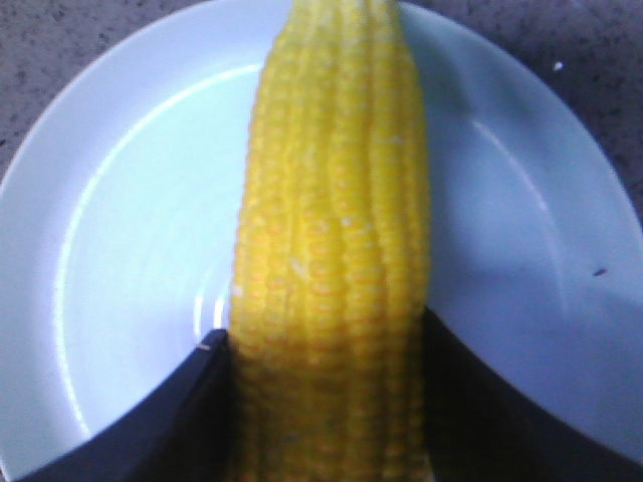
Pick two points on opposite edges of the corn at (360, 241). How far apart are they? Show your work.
True span ≈ 4.1 cm
Opposite edges: (237, 241), (427, 241)
Span in the image = 427 - 237 = 190 px
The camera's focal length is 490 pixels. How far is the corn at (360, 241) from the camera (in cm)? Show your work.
Depth = focal length · true span / span in the image = 490 · 4.1 / 190 = 10.6 cm
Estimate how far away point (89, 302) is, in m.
0.158
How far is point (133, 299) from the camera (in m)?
0.156
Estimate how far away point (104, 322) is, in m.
0.157
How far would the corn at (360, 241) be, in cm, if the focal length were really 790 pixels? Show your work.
Depth = focal length · true span / span in the image = 790 · 4.1 / 190 = 17.0 cm
